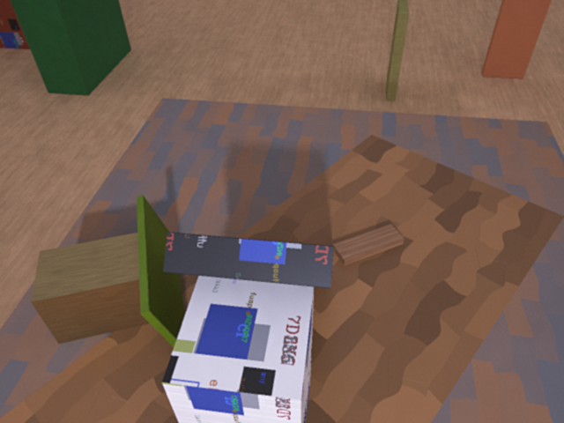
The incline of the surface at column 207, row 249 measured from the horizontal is 41°.
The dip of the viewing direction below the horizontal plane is 43°.
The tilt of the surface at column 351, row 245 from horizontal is 0°.
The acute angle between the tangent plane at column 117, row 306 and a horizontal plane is 90°.
